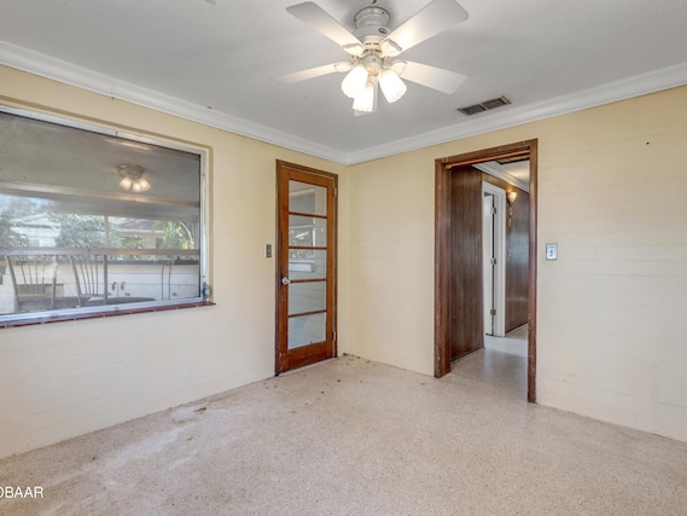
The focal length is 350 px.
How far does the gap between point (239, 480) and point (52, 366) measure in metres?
1.45

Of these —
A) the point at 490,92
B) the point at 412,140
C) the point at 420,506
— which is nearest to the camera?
the point at 420,506

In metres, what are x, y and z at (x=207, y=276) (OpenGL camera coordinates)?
(-1.21, -0.16, -3.01)

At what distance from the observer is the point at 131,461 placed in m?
2.04

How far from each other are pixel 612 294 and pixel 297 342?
2.80 meters

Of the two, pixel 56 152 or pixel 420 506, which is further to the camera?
pixel 56 152

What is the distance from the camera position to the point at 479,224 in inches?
183

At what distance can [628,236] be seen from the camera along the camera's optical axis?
2.56m

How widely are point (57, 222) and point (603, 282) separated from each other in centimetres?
393

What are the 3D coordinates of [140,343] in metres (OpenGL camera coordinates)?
(-1.54, -0.65, -2.57)

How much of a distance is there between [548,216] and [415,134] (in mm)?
1481

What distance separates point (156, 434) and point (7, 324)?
3.76ft

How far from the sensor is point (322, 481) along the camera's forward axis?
1910 millimetres

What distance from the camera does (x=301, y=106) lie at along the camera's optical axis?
285 centimetres

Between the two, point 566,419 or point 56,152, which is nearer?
point 56,152

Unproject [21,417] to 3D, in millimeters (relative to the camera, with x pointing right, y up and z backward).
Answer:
(-2002, -988, -2072)

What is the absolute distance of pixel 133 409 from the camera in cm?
252

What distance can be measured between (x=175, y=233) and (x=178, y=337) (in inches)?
34.0

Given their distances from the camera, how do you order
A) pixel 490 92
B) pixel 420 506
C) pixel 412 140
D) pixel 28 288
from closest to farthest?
1. pixel 420 506
2. pixel 28 288
3. pixel 490 92
4. pixel 412 140

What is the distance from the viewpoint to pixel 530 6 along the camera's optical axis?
1.74 metres

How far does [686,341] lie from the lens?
2370 millimetres

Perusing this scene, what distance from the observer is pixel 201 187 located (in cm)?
299

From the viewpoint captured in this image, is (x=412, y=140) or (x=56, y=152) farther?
(x=412, y=140)
